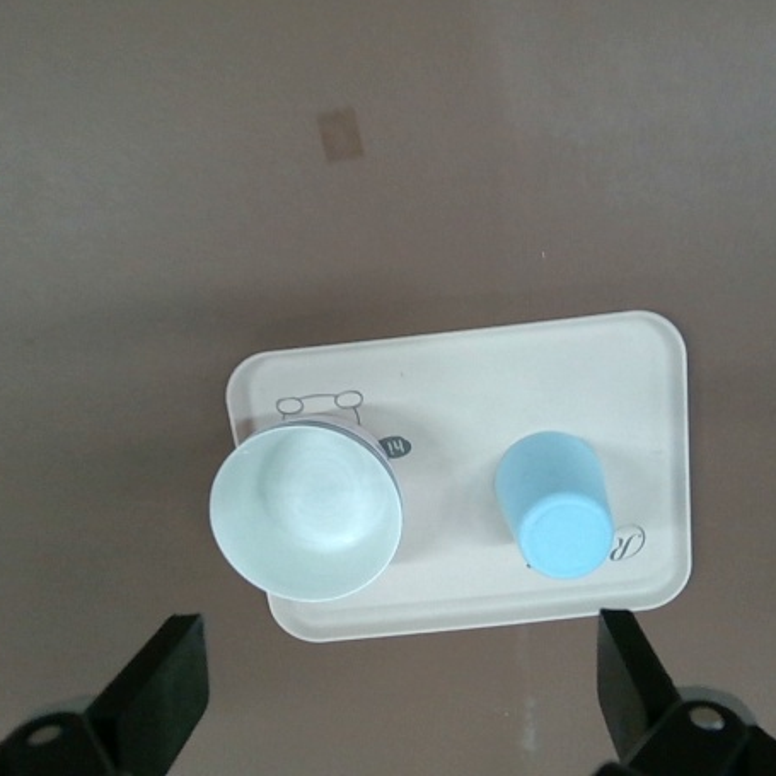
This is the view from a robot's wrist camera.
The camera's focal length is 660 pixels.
Width of the light blue cup greater than 0.1 m? True or false?
false

Compute the real length of the light blue cup.
0.099 m

Depth to the light blue cup, please.
0.397 m

At what distance from the camera does the tray appear?
0.449 m

